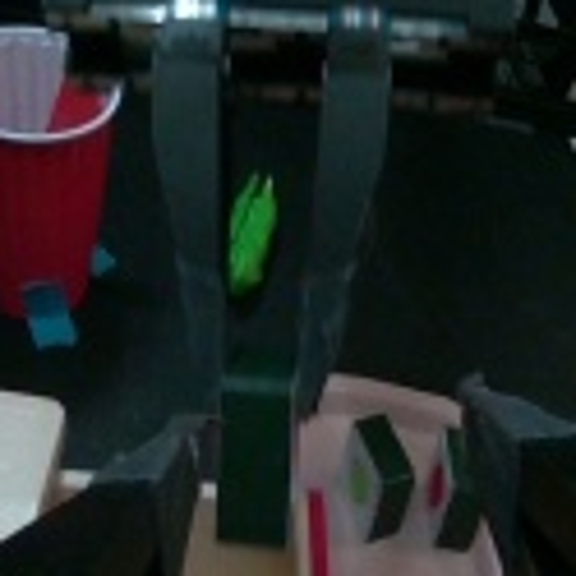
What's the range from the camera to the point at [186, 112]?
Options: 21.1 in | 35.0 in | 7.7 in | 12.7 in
7.7 in
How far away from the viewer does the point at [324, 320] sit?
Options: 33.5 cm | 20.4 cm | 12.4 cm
20.4 cm
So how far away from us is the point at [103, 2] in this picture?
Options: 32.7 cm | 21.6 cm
21.6 cm
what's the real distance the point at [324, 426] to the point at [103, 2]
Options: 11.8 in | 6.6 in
11.8 in
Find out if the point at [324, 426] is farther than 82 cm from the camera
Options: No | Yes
No
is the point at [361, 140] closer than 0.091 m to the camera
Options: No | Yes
No
